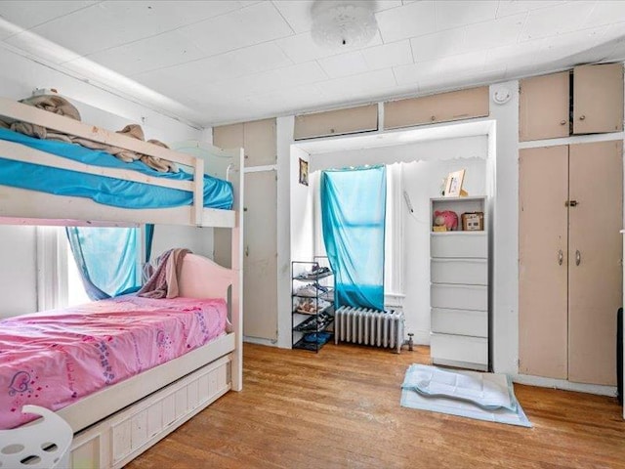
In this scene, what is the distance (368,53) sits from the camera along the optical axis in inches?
93.9

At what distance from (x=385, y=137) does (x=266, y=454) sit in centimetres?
291

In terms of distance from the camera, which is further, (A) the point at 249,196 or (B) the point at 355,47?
(A) the point at 249,196

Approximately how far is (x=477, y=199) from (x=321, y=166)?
1803 mm

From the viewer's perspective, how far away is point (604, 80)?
8.33 feet

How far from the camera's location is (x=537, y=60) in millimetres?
2500

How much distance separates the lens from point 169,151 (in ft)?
6.77

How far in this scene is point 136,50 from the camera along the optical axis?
233 cm

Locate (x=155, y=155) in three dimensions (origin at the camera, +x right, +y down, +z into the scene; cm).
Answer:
(-95, -48, 197)

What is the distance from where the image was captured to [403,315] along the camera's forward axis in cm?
372

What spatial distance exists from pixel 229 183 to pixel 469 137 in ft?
8.15

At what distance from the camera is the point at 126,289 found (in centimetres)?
300

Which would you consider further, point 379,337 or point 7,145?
point 379,337

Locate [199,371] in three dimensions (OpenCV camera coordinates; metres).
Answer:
(-0.81, 0.98, 2.32)

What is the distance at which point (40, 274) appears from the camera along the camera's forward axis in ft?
7.98

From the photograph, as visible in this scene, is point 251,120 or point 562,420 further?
point 251,120

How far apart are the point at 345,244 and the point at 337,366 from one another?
140cm

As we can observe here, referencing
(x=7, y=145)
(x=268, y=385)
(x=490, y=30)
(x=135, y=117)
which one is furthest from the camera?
(x=135, y=117)

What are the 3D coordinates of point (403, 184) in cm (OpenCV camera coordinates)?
(106, -58, 376)

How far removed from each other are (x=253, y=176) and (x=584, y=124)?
124 inches

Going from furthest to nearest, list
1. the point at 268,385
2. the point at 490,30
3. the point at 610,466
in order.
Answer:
the point at 268,385 > the point at 490,30 > the point at 610,466

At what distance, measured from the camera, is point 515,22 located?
6.66 feet

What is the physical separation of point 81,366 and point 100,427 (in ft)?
1.14
